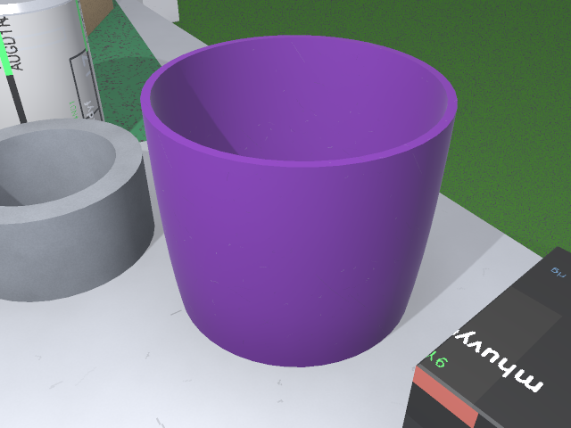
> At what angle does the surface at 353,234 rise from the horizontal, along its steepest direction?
89°
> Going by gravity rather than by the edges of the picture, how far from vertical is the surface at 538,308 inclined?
90°
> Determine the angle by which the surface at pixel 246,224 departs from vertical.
0°
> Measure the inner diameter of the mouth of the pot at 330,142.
12 cm
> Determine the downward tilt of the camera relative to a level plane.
36°
